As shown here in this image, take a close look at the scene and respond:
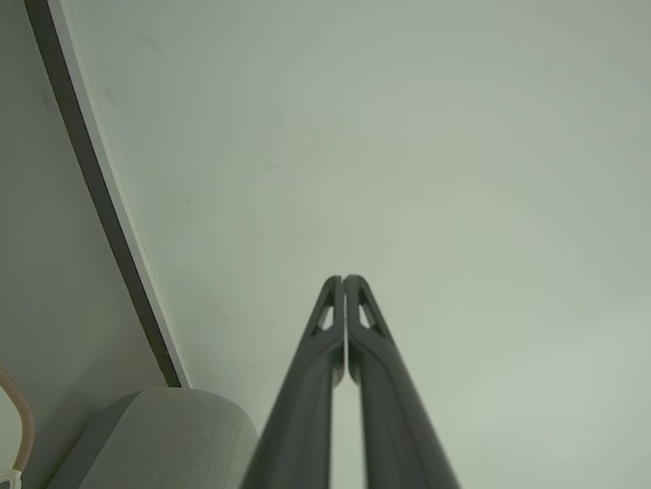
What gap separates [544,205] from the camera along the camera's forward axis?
0.632 meters

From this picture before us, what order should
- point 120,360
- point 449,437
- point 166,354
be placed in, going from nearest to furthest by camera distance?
1. point 120,360
2. point 166,354
3. point 449,437

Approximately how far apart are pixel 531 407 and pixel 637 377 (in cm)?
28.9

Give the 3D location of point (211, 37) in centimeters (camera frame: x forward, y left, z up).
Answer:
(54.1, 18.1, 33.0)

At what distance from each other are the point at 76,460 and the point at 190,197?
0.526 meters

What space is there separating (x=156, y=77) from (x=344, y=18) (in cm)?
32.7

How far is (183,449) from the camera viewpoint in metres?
0.569

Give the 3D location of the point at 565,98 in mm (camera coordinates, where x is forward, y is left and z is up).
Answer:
(544, -406, 248)

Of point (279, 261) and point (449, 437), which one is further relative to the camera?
point (449, 437)

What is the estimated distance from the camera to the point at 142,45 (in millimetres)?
551

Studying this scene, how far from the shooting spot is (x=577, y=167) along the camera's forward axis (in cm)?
59.4

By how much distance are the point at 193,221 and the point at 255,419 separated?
666 mm

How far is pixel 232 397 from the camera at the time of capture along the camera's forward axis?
0.954 meters

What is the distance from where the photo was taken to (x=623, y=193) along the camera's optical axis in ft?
1.989

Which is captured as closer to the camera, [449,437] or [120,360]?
[120,360]

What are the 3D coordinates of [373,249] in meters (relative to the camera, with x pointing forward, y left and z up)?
(0.705, -0.104, -0.011)

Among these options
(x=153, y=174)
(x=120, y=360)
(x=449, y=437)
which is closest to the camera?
(x=153, y=174)

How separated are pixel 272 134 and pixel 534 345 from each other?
0.794 metres

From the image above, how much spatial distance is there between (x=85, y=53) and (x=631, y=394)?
1.511 m

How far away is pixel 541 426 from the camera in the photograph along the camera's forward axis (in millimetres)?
951

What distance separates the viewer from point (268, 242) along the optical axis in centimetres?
71.1

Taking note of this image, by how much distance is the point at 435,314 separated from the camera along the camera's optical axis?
775 millimetres

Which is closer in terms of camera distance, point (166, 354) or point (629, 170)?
point (629, 170)
